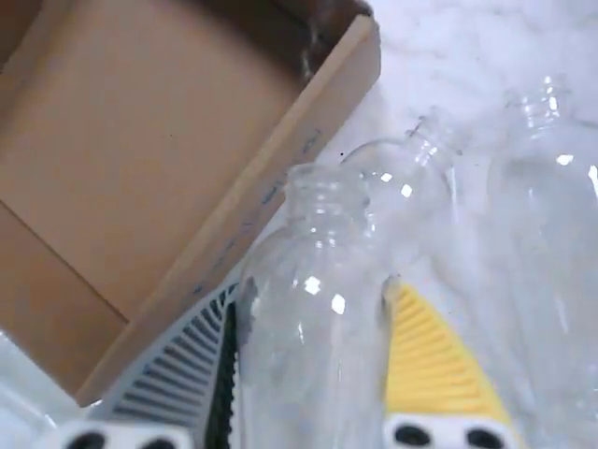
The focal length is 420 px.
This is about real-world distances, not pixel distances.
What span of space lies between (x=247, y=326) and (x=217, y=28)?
0.143 meters

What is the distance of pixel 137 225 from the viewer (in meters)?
0.208

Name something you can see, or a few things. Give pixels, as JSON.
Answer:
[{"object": "bottle", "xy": [308, 309]}]

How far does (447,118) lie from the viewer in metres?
0.170

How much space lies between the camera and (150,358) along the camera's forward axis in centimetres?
11.3

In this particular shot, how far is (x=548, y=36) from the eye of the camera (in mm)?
159

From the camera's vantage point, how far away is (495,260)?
0.547 ft

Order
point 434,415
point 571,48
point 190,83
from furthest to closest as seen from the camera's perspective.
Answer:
point 190,83, point 571,48, point 434,415

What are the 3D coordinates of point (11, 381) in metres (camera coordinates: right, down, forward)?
(-0.157, 0.084, 0.229)

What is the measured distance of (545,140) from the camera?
6.33 inches

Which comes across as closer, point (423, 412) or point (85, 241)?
point (423, 412)

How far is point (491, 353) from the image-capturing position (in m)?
0.168

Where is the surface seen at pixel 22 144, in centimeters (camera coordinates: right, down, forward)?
(-14.7, -4.3, 22.3)

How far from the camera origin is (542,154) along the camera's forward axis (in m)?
0.161

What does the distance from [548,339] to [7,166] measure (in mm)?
269

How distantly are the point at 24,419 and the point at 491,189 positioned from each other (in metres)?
0.259

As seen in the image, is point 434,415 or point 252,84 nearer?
point 434,415

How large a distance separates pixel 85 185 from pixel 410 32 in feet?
0.560
